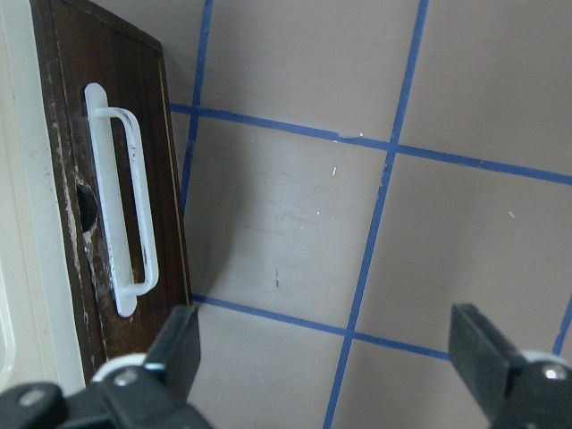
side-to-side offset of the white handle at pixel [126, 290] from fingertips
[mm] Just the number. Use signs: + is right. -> -161
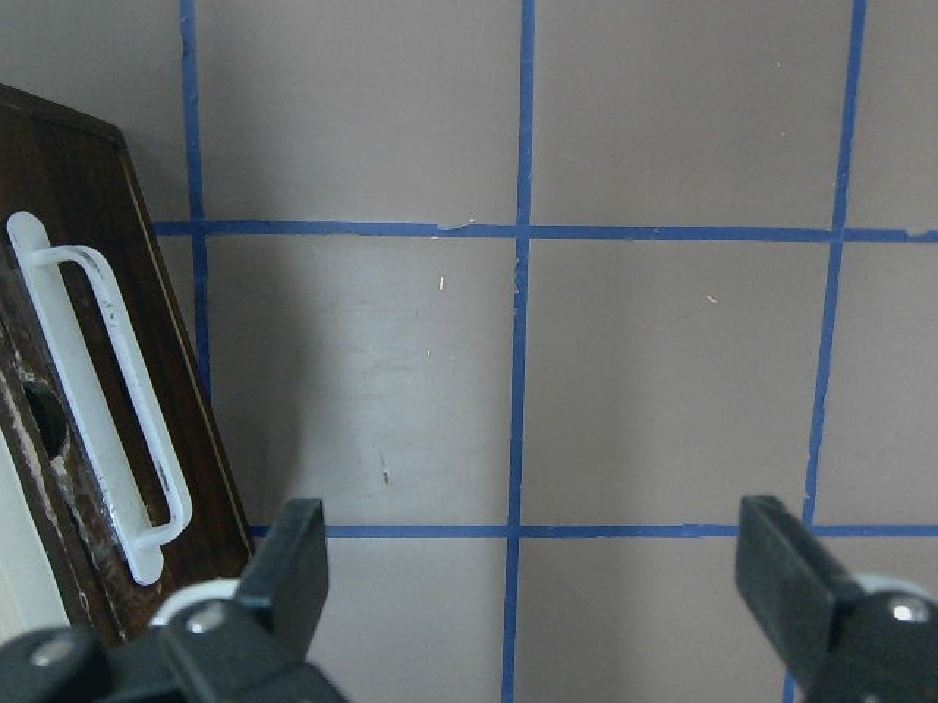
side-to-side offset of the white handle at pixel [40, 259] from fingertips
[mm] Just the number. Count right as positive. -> -231
